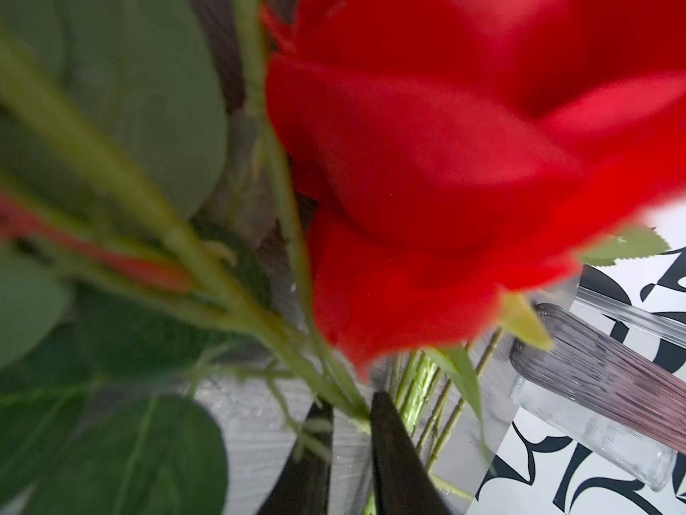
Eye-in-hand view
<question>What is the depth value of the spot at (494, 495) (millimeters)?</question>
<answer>About 739 mm.</answer>
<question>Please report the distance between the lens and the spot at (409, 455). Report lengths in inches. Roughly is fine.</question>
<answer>3 in or so.</answer>
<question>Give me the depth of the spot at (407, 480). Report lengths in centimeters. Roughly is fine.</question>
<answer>It's roughly 6 cm from the lens.</answer>
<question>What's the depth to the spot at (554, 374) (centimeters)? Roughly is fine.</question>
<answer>Looks like 36 cm.</answer>
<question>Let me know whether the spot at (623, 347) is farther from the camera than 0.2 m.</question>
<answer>yep</answer>
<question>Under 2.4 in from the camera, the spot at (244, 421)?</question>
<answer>nope</answer>
